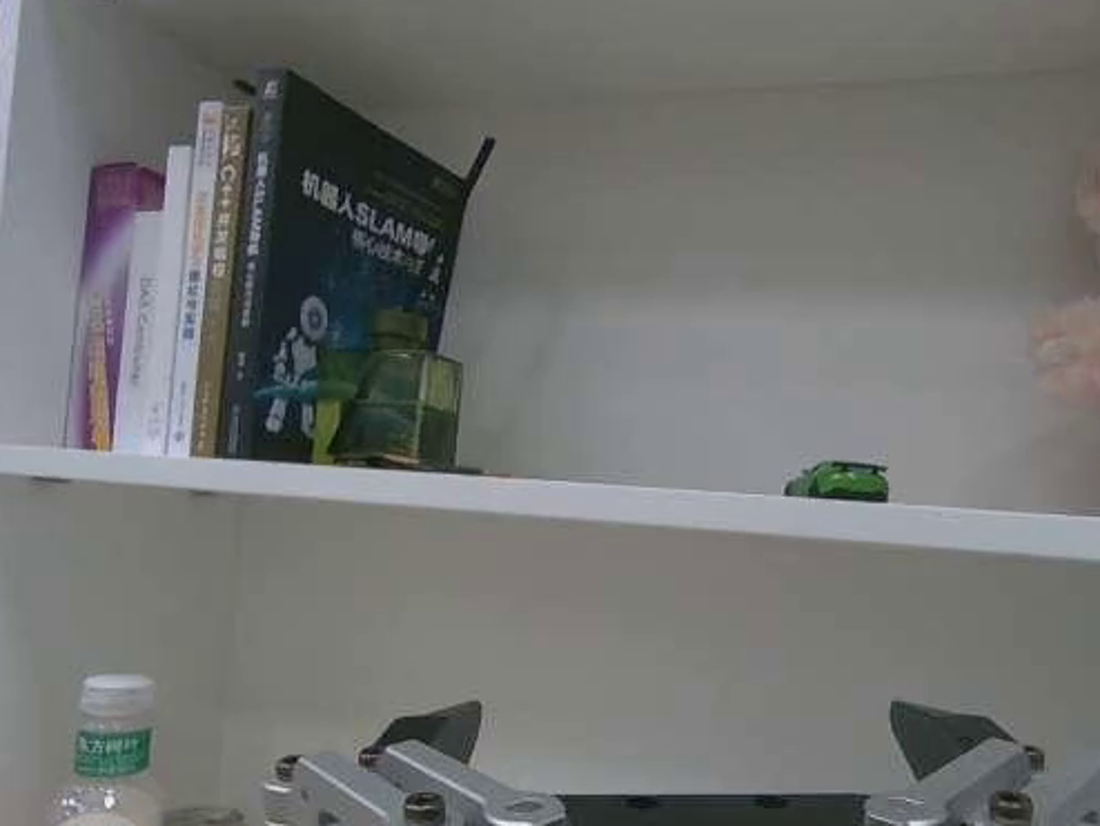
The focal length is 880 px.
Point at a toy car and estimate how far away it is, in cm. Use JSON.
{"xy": [849, 482], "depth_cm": 43.9}
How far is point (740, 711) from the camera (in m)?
0.646
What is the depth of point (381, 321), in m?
0.601
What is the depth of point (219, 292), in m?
0.565
